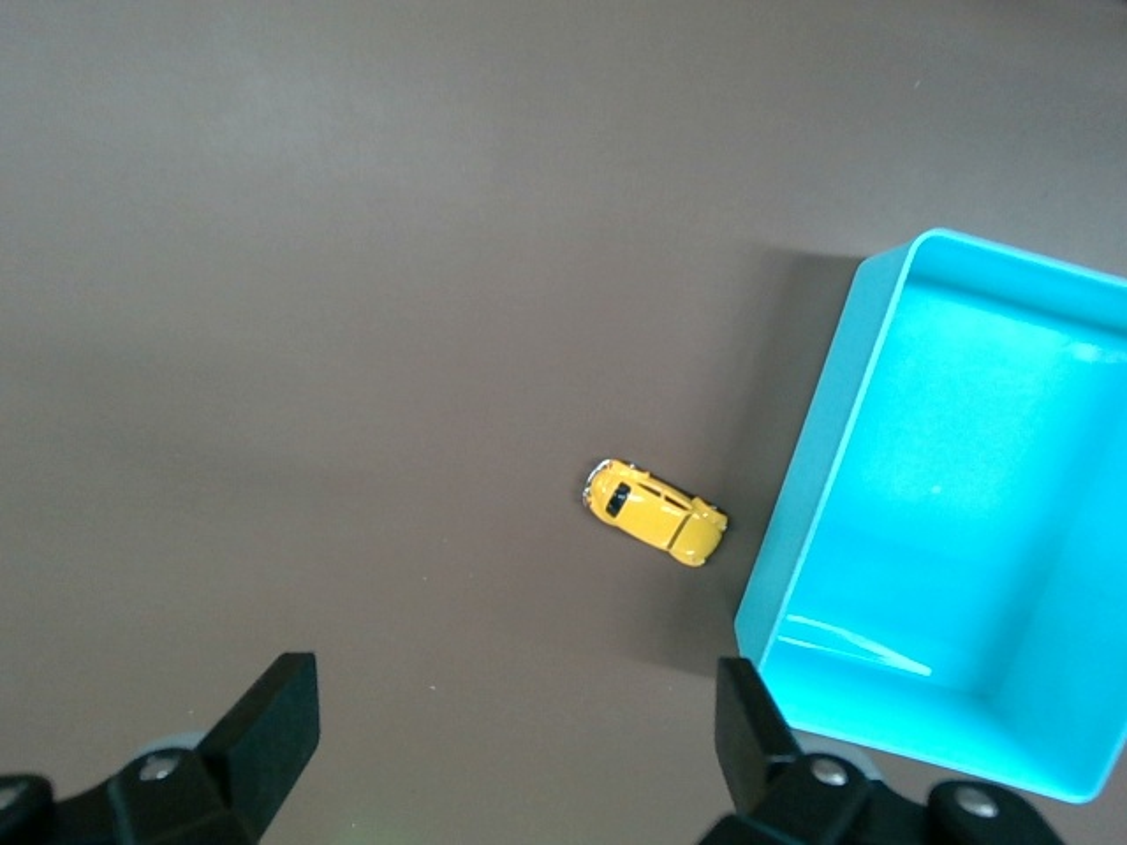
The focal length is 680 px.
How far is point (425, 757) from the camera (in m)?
0.574
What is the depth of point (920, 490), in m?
0.511
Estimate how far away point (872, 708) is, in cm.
47.8
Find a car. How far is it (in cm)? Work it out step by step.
Position in the image: (655, 511)
Edges: (588, 476), (717, 545)
Size in pixels = sqrt((717 - 588)^2 + (545 - 476)^2) = 146 px
Physical size: about 10.9 cm
Distance from the camera = focal length * physical size / size in pixels = 680 * 10.9 / 146 = 50.8 cm
